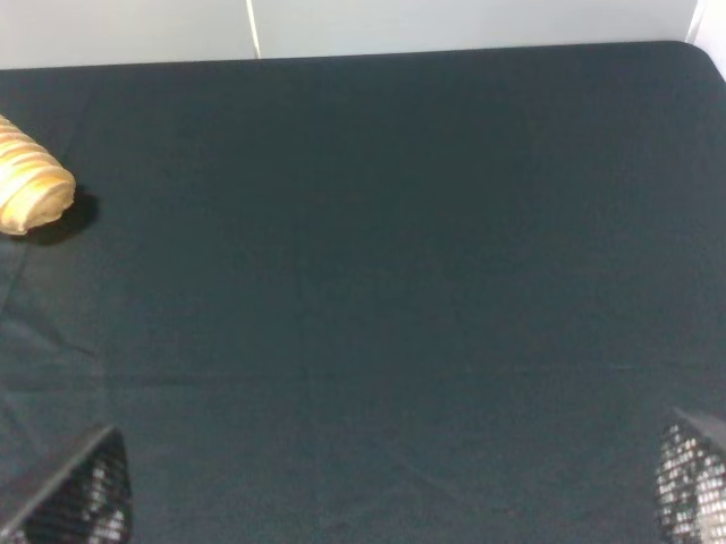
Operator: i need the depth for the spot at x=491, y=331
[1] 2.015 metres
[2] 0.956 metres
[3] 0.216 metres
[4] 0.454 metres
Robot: 4
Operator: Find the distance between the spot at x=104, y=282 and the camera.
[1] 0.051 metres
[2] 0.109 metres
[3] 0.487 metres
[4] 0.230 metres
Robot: 3
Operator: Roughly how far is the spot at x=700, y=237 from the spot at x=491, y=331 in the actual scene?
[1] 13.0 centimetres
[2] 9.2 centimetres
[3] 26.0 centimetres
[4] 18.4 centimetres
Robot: 4
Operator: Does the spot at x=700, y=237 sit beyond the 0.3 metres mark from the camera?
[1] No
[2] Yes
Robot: 2
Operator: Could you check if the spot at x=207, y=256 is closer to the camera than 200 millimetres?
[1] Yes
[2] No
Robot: 2
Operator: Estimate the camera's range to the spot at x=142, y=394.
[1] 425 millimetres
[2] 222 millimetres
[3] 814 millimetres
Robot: 1
